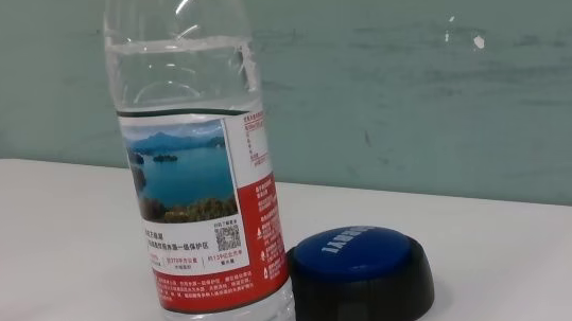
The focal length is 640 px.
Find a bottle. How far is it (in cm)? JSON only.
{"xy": [180, 64], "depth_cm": 25.8}
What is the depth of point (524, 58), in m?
0.48
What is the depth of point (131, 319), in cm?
37.9
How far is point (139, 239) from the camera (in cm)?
51.9
